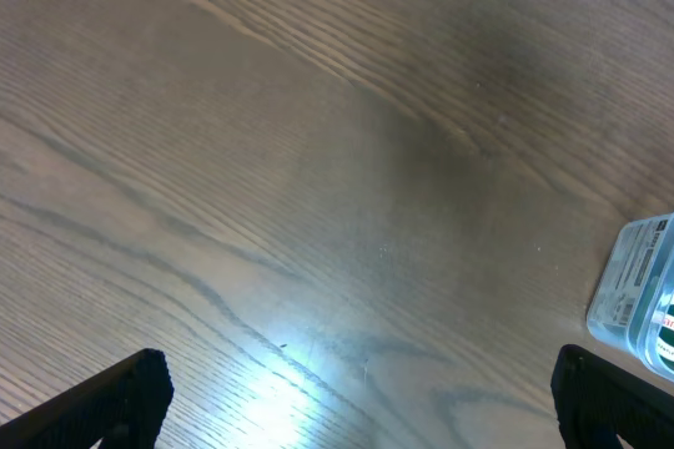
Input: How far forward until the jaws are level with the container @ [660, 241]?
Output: 0.190 meters
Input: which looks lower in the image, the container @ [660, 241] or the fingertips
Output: The fingertips
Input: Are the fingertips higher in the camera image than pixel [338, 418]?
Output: Yes
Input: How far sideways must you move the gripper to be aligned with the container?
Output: Right by 0.229 meters
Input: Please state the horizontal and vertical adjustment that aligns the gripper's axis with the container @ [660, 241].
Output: Right by 0.229 meters and down by 0.069 meters
